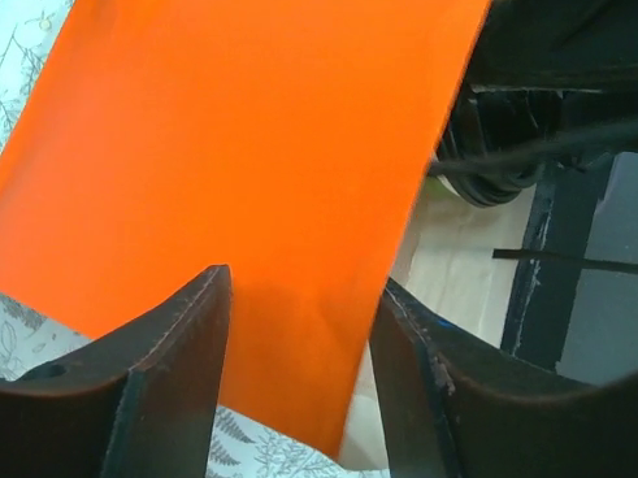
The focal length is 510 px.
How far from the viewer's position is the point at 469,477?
6.5cm

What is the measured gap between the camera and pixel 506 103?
7.78 inches

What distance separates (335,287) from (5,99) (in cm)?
33.1

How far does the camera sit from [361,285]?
13.2 centimetres

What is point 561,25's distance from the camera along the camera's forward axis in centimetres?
15.4

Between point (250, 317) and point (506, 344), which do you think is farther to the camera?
point (506, 344)

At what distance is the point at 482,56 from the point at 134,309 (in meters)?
0.147

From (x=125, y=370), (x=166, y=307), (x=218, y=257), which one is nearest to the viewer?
(x=125, y=370)

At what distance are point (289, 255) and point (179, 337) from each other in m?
0.058

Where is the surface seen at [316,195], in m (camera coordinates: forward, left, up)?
(0.146, 0.001, 0.013)

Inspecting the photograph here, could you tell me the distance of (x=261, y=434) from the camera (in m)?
0.392

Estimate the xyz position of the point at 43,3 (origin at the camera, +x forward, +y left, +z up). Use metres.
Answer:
(0.364, 0.206, 0.176)

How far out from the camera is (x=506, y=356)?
0.086m

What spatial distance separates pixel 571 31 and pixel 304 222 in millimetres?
98

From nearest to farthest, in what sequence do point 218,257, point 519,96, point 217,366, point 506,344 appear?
point 217,366 < point 218,257 < point 519,96 < point 506,344

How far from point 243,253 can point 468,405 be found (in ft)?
0.332

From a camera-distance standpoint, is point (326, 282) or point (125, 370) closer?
point (125, 370)

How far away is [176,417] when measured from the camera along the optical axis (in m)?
0.091

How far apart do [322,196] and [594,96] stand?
0.149 metres

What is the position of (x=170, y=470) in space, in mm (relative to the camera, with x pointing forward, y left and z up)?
(88, 25, -40)

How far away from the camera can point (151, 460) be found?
76 millimetres

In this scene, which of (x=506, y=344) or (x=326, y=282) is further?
(x=506, y=344)

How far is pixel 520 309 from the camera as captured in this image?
49.2 centimetres
